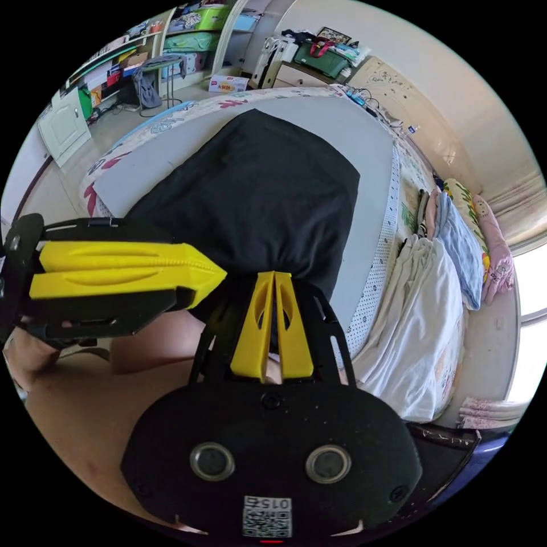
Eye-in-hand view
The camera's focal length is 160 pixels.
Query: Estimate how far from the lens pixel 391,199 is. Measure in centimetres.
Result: 45.6
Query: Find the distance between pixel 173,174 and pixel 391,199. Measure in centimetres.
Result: 65.7
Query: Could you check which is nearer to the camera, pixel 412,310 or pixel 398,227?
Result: pixel 412,310
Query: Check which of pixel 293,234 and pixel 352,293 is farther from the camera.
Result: pixel 352,293
